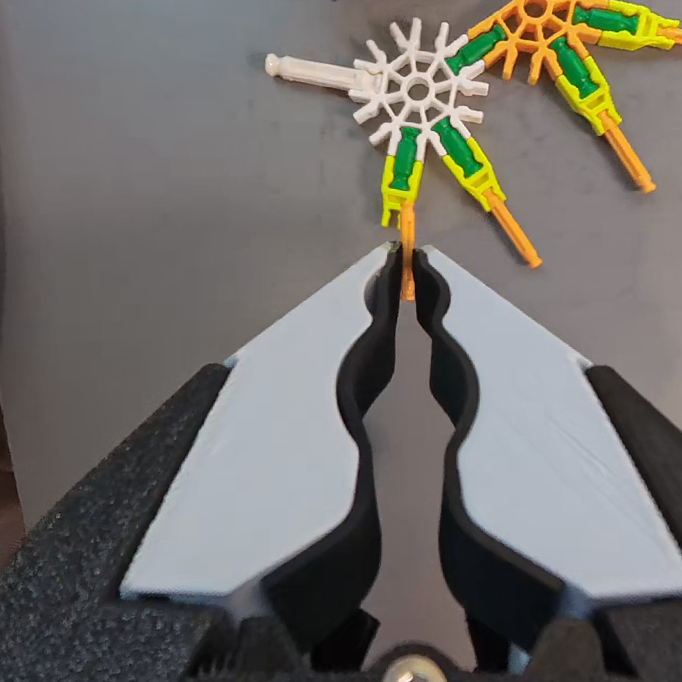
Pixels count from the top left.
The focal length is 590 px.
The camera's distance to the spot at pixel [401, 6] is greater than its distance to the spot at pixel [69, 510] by 8.3 cm.
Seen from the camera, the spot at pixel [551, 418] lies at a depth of 8.4 cm.
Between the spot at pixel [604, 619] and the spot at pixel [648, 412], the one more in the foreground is the spot at pixel [604, 619].
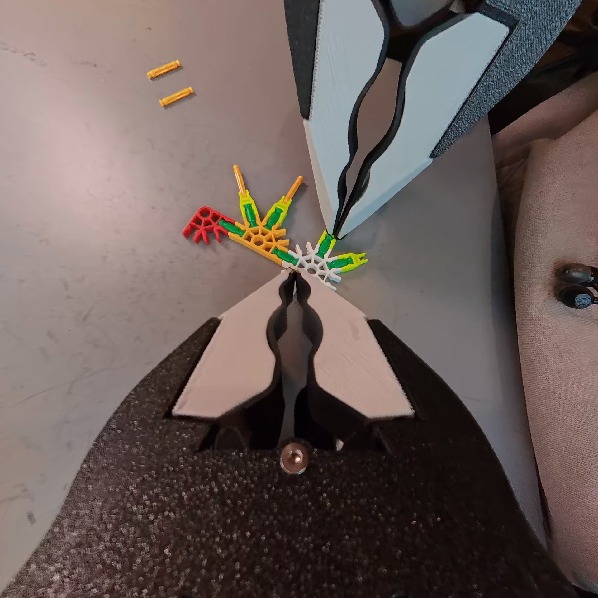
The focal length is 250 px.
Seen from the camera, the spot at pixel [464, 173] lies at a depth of 19.8 cm.
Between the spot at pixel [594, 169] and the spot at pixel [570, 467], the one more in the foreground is the spot at pixel [570, 467].
